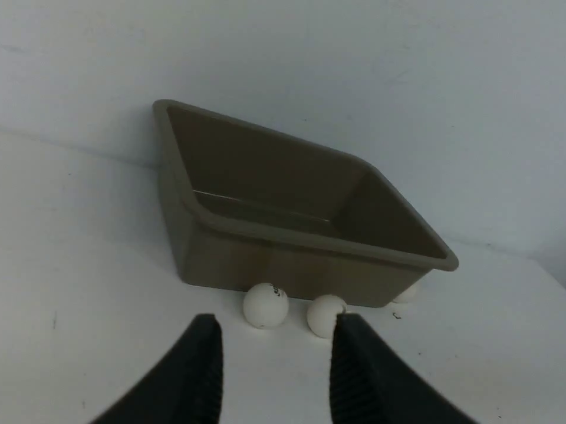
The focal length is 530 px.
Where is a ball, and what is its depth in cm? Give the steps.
Pixel: (265, 302)
Edges: (265, 282), (265, 328)
Apparent size = 328 - 282 = 46 px
Real size ≈ 3.8 cm
Distance from the camera = focal length × real size / apparent size = 530 × 3.8 / 46 = 43.8 cm
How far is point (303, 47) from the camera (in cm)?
58.6
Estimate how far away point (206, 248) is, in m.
0.435
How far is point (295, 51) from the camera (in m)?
0.586
